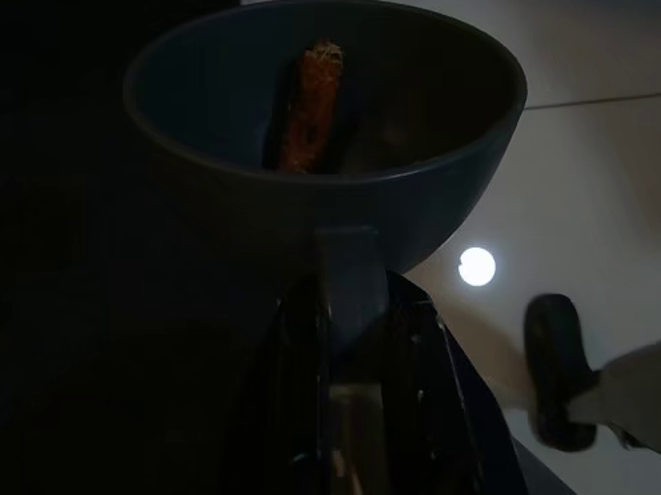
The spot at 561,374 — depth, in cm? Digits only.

62.6

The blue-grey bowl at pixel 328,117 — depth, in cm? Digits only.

18.5

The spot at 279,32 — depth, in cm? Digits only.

18.5

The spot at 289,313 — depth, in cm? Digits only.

8.9

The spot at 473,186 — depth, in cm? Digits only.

11.9

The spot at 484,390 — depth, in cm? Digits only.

7.6

